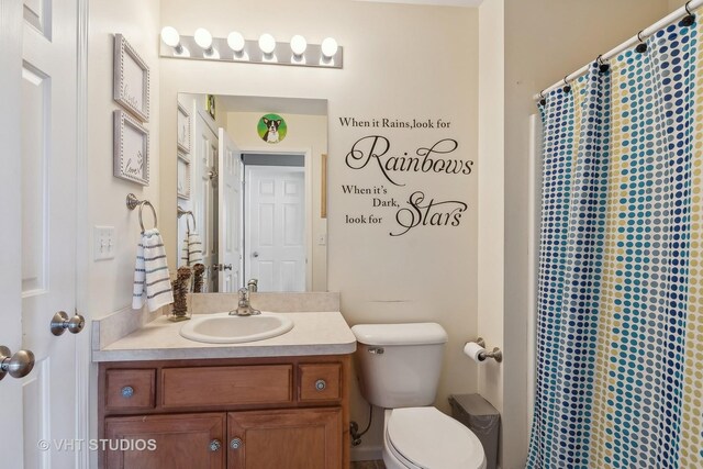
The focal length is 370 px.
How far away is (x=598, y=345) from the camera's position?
146 centimetres

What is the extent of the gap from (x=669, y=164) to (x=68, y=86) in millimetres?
1919

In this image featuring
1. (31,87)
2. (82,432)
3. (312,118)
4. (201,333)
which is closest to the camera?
(31,87)

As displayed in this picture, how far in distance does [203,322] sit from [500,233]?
1472 mm

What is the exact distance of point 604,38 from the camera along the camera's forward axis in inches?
70.6

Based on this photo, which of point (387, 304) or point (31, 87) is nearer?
point (31, 87)

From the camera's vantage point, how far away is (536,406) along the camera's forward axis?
5.52ft

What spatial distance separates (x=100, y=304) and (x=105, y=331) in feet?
0.32

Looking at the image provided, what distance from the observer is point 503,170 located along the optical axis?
177 cm

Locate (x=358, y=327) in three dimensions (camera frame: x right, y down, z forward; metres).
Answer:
(0.04, 0.47, 1.84)

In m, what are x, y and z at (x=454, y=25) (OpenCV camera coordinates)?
(0.57, -1.15, 2.02)

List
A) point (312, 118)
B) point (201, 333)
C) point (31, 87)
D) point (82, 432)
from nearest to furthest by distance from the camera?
point (31, 87)
point (82, 432)
point (201, 333)
point (312, 118)

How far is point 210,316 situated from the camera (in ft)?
5.72

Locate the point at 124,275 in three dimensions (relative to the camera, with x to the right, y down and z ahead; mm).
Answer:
(-936, 168, 1507)

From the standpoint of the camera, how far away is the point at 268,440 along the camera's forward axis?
1.36 meters

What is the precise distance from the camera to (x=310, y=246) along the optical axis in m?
1.95

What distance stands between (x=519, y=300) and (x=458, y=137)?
3.02ft

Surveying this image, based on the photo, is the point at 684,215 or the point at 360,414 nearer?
the point at 684,215

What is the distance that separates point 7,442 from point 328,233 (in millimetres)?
1397

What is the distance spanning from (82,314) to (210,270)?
2.33ft

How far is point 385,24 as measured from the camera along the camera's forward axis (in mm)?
1983

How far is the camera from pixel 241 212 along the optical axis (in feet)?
6.30

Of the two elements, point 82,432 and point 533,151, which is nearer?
point 82,432
